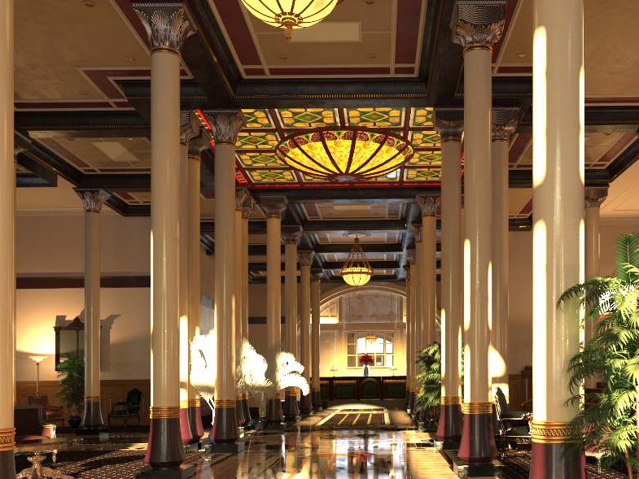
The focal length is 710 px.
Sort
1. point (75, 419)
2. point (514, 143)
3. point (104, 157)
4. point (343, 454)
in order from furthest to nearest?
point (75, 419) → point (104, 157) → point (514, 143) → point (343, 454)

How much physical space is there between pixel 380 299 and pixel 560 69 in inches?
1159

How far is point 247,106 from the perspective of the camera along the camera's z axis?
42.3 feet

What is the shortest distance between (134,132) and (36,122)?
68.5 inches

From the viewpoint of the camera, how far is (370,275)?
24.3m

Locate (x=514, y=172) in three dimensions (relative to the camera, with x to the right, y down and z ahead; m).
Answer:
(4.63, -1.61, 17.16)

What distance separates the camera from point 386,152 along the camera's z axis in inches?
592

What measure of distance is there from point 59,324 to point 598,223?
15.2m

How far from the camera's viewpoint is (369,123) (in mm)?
14341

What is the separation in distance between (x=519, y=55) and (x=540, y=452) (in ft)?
27.2

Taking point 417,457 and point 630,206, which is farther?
point 630,206

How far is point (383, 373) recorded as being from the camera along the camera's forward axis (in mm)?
33445

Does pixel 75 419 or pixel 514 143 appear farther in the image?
pixel 75 419

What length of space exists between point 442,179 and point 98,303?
30.7 ft

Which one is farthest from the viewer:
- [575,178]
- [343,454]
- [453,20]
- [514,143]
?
[514,143]

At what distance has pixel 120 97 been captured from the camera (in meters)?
13.4

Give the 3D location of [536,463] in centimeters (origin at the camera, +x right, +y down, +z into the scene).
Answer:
(148, 150, 452)

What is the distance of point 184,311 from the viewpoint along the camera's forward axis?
495 inches

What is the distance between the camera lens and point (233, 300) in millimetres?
12547

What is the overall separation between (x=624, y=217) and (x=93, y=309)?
52.7 ft

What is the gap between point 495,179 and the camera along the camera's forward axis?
1248 centimetres

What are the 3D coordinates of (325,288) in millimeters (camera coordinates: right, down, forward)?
(282, 2346, 34513)

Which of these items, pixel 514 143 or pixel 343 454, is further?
pixel 514 143
